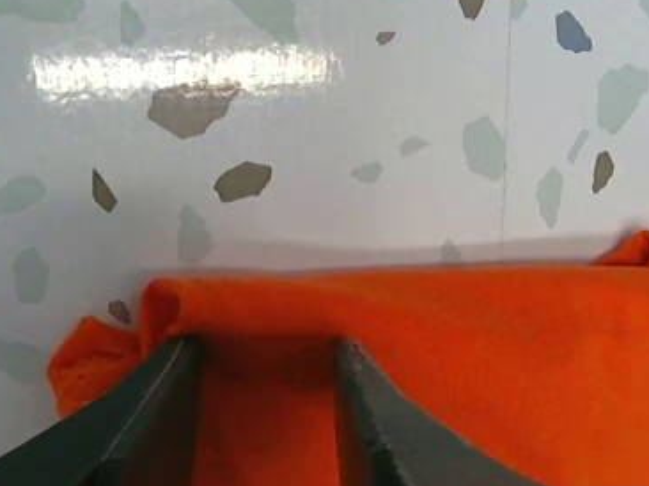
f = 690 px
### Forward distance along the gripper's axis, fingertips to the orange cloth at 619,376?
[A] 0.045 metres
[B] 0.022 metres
[B]

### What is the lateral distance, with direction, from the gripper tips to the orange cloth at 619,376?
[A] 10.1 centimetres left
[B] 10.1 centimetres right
[B]

